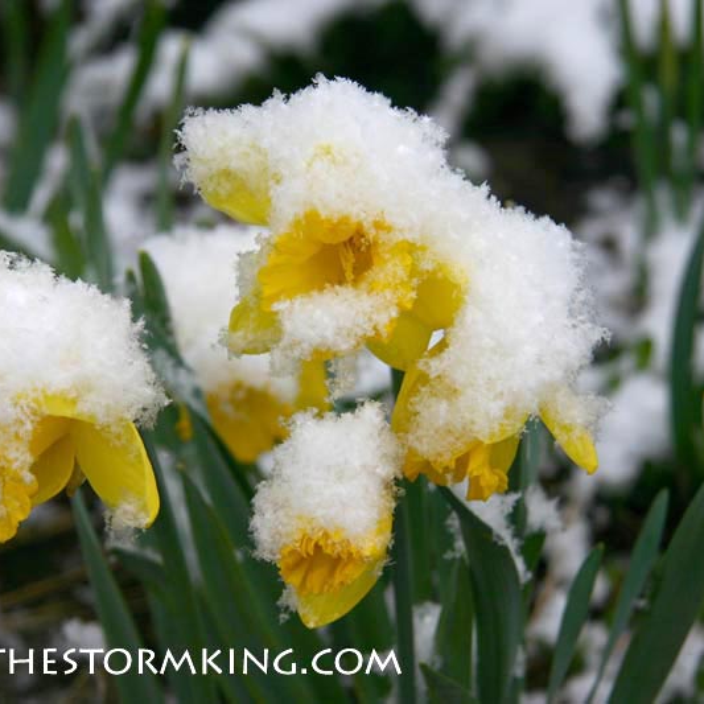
How far is the yellow daffodil petal near (118, 470) from me, looking through this camera? Round it. It's 0.40 meters away.
i need the depth for the surface at (415, 374)
Round it. About 0.40 meters.
Estimate the true distance between the green leaf near (687, 346) and the yellow daffodil petal near (118, 470). Round it. It's about 0.32 meters.
